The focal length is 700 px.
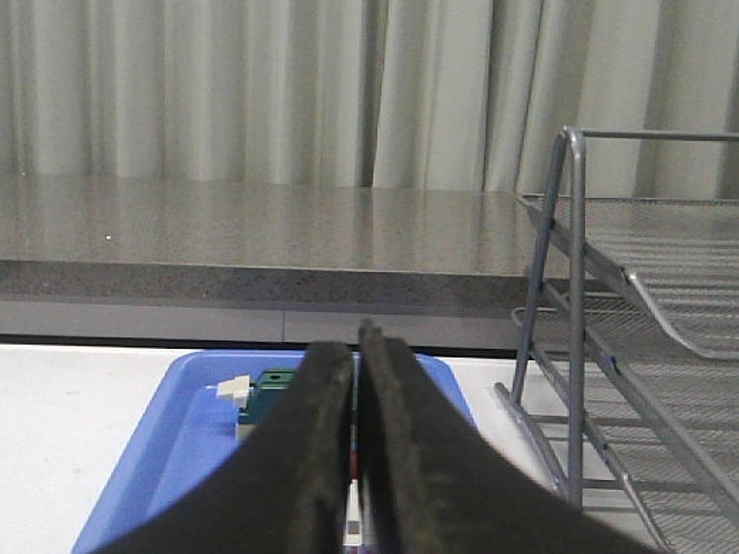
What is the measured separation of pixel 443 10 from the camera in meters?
1.243

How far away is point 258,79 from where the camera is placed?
1314mm

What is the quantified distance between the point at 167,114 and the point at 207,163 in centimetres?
13.2

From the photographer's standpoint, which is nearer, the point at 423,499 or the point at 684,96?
the point at 423,499

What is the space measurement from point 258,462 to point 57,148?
1402mm

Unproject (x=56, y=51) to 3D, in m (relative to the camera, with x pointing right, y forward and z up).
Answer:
(-0.587, 1.278, 0.421)

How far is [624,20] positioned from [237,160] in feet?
2.506

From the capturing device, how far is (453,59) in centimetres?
126.5

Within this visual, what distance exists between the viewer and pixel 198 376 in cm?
66.7

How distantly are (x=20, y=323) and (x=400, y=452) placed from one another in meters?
0.786

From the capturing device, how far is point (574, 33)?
1268 millimetres

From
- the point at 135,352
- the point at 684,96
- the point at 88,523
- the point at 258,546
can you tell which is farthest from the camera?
the point at 684,96

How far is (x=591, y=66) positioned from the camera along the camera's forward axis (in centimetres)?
128.4

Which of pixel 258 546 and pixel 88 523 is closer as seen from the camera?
pixel 258 546

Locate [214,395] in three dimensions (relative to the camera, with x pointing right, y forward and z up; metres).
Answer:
(-0.145, 0.659, -0.109)

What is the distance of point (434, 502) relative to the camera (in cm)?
7.1

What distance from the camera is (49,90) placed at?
50.77 inches

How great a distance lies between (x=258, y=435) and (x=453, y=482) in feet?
0.087

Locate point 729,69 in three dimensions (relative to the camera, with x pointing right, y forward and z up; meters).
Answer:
(0.637, 1.234, 0.368)

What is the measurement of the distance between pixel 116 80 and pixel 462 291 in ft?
2.848

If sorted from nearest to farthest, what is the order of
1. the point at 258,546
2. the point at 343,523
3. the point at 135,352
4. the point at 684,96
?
the point at 258,546 → the point at 343,523 → the point at 135,352 → the point at 684,96

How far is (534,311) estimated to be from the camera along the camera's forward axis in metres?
0.616

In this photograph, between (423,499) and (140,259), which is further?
(140,259)
